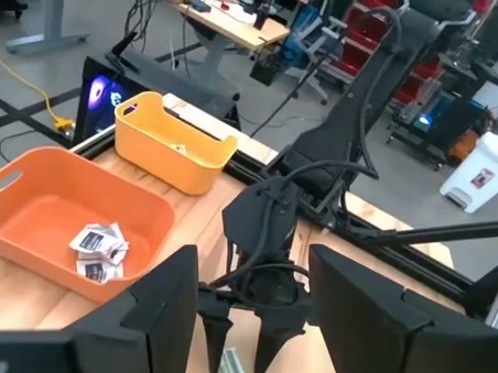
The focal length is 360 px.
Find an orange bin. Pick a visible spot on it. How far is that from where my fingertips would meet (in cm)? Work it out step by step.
Where the fingertips would meet: at (256, 263), depth ≈ 11.0 cm
Orange bin: at (52, 193), depth ≈ 48.5 cm
Ahead = object depth - fingertip depth = 48.5 - 11.0 = 37.5 cm
Right of the fingertips ≈ -24.3 cm
Down from the fingertips ≈ -3.0 cm
Straight-line distance = √(ahead² + right² + down²) = √(37.5² + (-24.3)² + (-3.0)²) = 44.8 cm
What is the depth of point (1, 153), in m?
1.649
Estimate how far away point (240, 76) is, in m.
3.452
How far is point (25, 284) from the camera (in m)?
0.398
